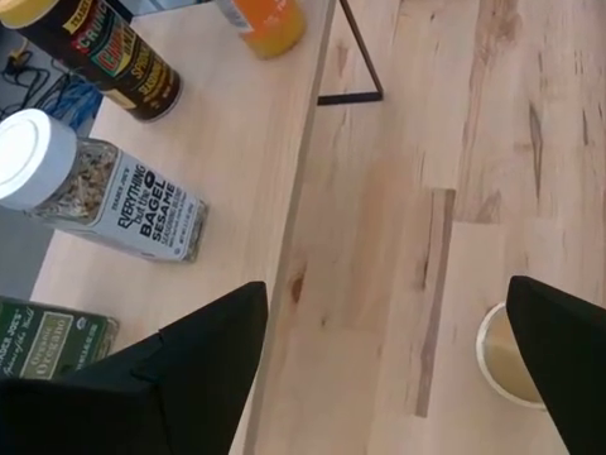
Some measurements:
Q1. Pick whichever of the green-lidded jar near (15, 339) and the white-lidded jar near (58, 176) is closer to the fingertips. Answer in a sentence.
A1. The white-lidded jar sits closer.

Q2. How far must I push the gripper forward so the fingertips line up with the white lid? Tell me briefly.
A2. 2.9 inches along the approach axis.

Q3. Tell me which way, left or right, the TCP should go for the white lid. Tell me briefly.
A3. Looks like left.

